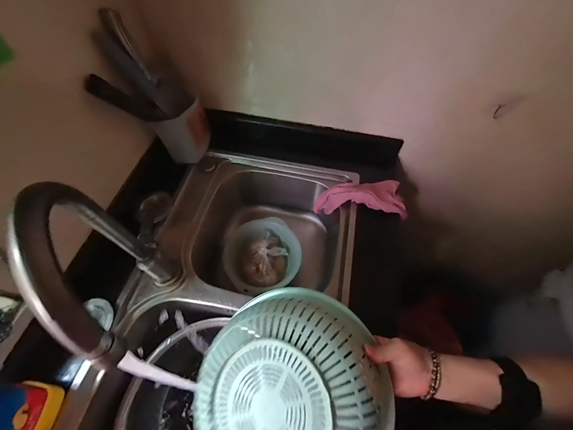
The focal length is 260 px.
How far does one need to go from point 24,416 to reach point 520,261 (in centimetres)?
154.0

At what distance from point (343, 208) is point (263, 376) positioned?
40.3cm

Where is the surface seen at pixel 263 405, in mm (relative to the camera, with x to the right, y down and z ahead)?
(-26, 217, 291)

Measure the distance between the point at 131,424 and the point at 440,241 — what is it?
1.338m

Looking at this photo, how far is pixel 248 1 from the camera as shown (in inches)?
20.92

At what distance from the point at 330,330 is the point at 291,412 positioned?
0.095m

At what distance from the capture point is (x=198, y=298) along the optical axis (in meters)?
0.498

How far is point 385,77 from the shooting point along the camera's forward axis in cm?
63.7

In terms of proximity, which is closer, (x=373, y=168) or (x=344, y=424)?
(x=344, y=424)

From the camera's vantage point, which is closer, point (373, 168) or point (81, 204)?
point (81, 204)

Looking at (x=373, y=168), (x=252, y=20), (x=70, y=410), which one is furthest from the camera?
(x=373, y=168)

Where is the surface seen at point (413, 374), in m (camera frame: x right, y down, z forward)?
(0.162, 0.203, 0.326)

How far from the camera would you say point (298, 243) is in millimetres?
666

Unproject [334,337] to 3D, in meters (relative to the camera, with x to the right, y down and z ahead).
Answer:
(0.058, 0.150, 0.311)

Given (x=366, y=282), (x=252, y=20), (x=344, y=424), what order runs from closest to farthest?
(x=344, y=424) < (x=252, y=20) < (x=366, y=282)

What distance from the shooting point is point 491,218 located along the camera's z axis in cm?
103.9

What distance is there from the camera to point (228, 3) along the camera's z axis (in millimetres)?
533

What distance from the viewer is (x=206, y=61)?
602mm

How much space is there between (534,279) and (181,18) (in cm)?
155.0

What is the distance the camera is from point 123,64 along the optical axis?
469 mm

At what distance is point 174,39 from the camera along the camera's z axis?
550mm

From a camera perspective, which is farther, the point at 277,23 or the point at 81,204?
the point at 277,23

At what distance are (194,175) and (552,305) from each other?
1015 millimetres
